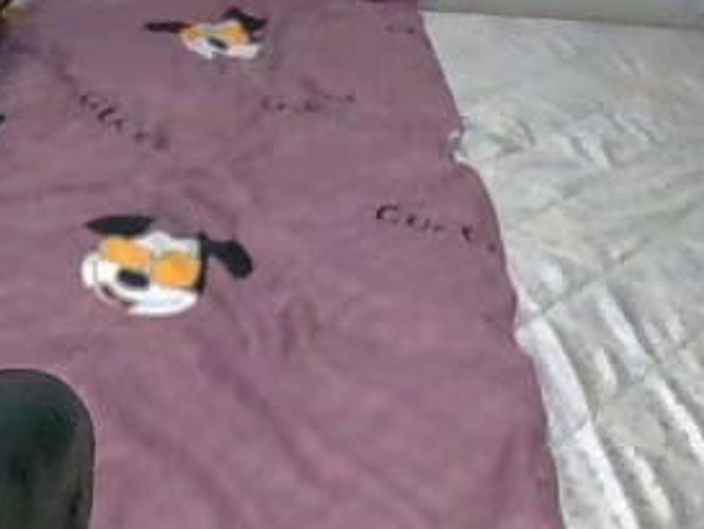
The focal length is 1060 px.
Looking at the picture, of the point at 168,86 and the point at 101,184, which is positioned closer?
the point at 101,184

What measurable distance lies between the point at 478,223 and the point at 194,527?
1.328 feet

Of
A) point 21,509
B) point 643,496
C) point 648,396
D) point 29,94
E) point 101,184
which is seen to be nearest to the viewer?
point 21,509

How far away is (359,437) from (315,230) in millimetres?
244

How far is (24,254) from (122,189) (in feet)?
0.37

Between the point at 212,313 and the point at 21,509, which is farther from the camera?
the point at 212,313

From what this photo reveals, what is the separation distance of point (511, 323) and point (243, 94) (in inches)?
15.79

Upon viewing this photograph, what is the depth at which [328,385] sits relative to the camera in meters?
0.63

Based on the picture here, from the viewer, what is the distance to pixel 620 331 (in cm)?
75.8

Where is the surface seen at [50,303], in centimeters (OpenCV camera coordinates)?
(-19.8, 2.7, 69.3)

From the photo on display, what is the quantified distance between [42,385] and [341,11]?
1156mm

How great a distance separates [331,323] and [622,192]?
0.40 metres

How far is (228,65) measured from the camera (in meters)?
1.05

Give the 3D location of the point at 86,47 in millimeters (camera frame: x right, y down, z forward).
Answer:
(-256, -206, 1048)

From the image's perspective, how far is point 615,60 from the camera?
4.243 ft

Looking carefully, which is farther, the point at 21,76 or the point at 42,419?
the point at 21,76

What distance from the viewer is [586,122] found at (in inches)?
43.57

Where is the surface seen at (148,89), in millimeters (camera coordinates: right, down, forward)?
(-185, -157, 984)

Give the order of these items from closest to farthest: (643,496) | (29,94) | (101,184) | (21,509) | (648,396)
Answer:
(21,509) < (643,496) < (648,396) < (101,184) < (29,94)

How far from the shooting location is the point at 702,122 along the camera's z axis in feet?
3.75

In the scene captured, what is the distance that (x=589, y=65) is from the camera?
1264 mm

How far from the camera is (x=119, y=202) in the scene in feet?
2.67

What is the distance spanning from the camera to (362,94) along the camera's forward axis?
1.03 meters
